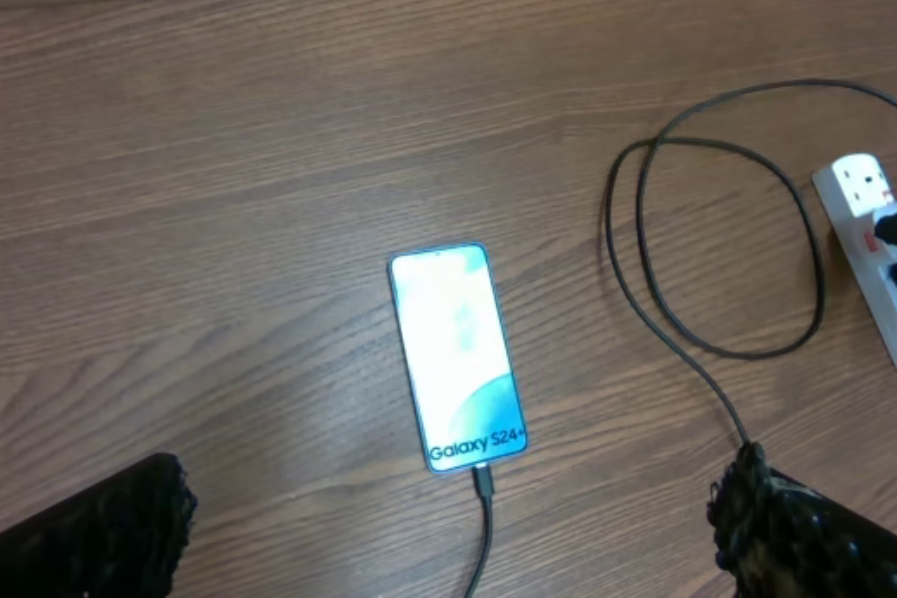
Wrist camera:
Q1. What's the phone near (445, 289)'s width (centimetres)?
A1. 7.5 centimeters

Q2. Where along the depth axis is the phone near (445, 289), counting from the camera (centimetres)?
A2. The depth is 41.5 centimeters.

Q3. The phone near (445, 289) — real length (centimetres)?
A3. My estimate is 15.7 centimeters.

